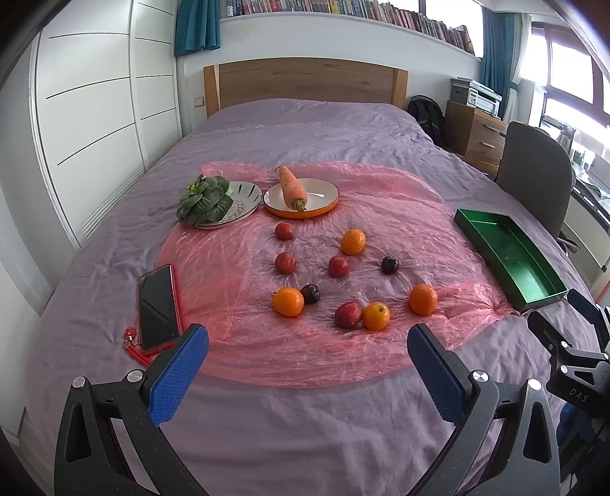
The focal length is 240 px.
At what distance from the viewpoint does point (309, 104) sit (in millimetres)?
1250

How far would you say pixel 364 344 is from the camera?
0.261m

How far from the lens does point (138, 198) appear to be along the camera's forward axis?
1.805 ft

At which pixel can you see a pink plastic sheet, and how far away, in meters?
(236,267), 0.357 meters

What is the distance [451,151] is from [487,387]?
6.502ft

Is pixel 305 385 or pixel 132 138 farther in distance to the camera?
pixel 132 138

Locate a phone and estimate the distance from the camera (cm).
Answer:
(158, 307), 30.0 cm

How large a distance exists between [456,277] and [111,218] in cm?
83.1

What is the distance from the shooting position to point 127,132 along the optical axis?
0.852 metres

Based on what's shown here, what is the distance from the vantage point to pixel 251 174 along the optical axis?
0.589m

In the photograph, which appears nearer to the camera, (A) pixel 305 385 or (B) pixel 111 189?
(A) pixel 305 385

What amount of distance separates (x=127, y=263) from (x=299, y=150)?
0.662 metres

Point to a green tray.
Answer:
(511,260)

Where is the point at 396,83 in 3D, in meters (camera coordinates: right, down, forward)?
(0.694, -1.331, 1.335)

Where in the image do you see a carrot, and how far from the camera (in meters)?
[301, 198], 0.466 meters

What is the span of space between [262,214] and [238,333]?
0.283 m

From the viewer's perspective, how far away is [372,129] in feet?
3.653

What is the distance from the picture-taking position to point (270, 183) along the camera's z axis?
578 mm

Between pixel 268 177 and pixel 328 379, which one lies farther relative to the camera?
pixel 268 177

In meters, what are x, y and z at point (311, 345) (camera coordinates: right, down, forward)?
(0.006, 0.104, 0.264)

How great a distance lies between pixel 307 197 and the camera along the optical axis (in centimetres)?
48.6
